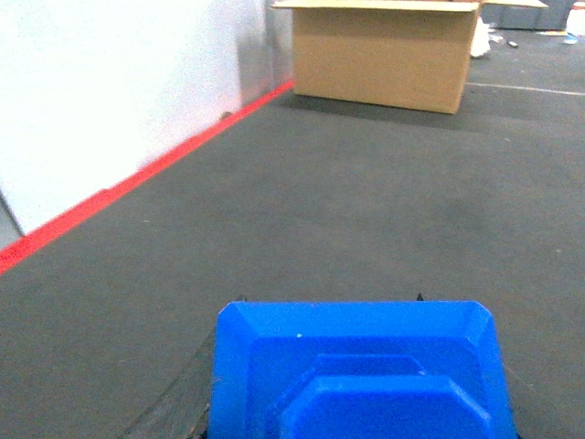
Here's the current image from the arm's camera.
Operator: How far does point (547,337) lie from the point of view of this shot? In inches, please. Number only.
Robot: 14.9
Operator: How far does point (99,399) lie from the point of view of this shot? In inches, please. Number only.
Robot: 12.9
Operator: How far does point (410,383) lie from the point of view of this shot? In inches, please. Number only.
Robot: 2.3
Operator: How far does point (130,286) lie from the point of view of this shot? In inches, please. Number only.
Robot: 17.6
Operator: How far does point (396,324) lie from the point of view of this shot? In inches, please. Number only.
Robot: 2.6
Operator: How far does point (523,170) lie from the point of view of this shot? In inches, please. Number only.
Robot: 27.9
